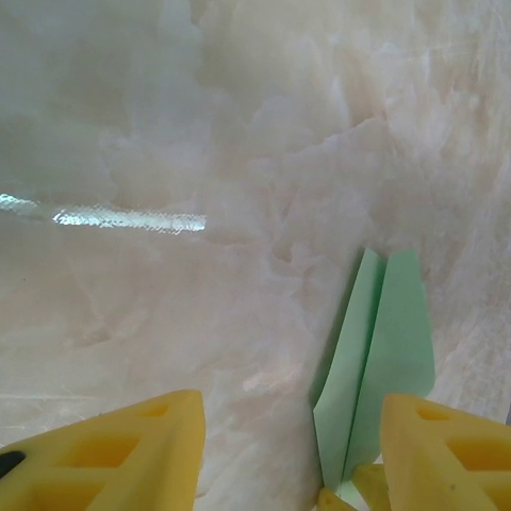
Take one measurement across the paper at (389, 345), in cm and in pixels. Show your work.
Physical size ≈ 15.2 cm
Endpoints: (346, 480), (417, 261)
Size in pixels = √((417 - 346)² + (480 - 261)²) = 230 px
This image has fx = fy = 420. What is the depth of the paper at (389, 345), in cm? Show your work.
Depth = focal length · physical size / size in pixels = 420 · 15.2 / 230 = 27.8 cm
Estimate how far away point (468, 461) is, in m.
0.072
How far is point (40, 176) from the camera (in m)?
0.113
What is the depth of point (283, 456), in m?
0.223
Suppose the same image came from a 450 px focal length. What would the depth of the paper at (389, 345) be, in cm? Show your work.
Depth = focal length · physical size / size in pixels = 450 · 15.2 / 230 = 29.7 cm
